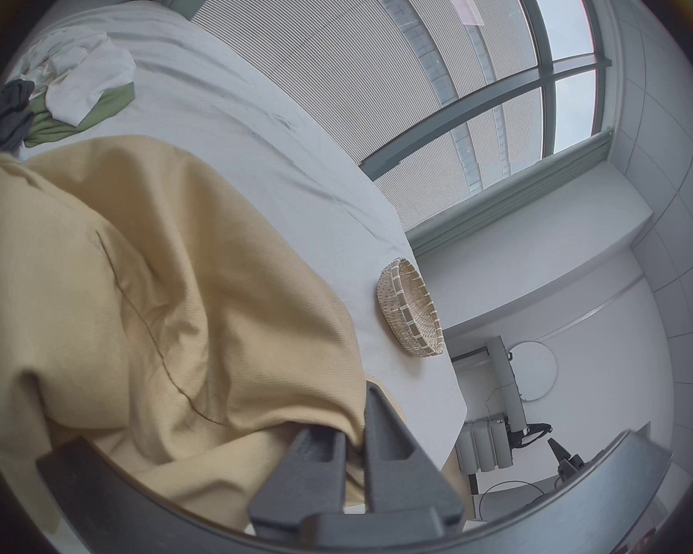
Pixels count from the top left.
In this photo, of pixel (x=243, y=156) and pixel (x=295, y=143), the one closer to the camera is pixel (x=243, y=156).
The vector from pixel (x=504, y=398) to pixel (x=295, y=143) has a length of 249.9 cm.
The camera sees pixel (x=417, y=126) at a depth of 104.5 cm.
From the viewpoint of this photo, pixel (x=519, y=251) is 140.3 cm away.
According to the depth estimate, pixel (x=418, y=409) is 38.2 cm from the camera.
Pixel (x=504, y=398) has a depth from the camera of 141.9 cm.
